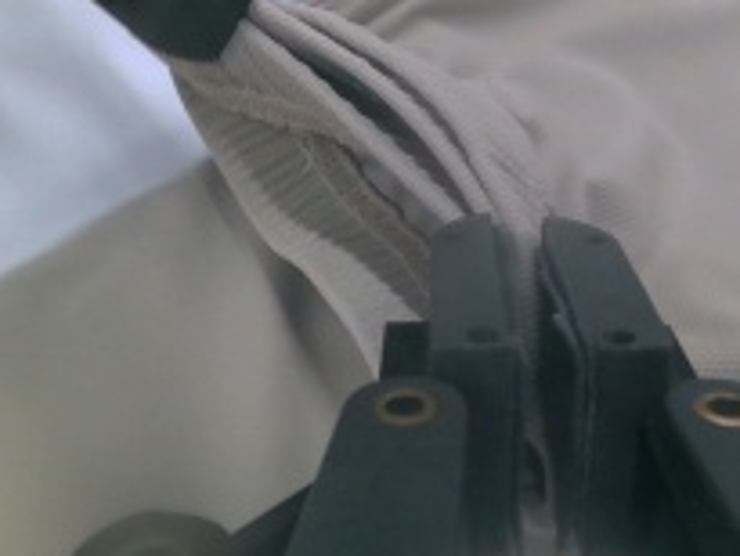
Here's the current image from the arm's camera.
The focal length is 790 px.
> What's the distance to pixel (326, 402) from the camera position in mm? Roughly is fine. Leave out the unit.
155
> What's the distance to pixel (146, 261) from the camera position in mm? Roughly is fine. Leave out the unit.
183
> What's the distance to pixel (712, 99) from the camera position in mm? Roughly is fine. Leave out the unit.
178
